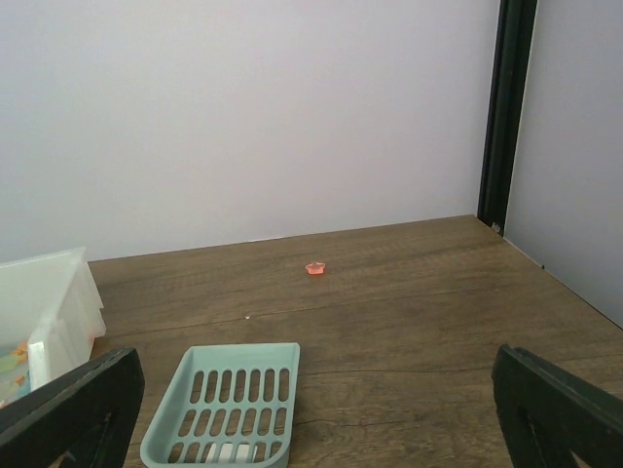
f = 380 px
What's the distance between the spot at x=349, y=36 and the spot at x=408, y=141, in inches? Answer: About 6.1 in.
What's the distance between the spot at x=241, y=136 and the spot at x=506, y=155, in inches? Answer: About 14.0 in.
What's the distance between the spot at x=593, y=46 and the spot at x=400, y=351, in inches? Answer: About 13.4 in.
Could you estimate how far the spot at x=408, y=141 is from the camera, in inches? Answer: About 20.3 in.
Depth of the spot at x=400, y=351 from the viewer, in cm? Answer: About 30.1 cm.
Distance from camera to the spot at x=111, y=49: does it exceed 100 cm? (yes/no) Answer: No.
